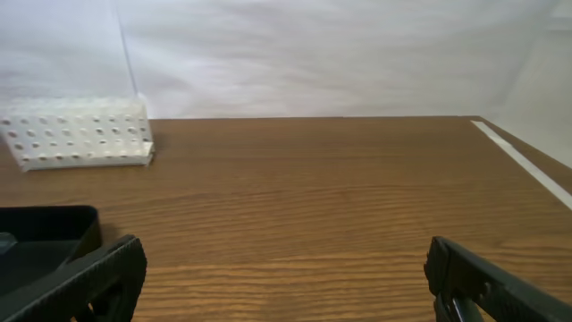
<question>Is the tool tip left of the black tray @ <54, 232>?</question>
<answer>No</answer>
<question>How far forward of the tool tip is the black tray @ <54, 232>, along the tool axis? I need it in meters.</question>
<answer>0.135</answer>
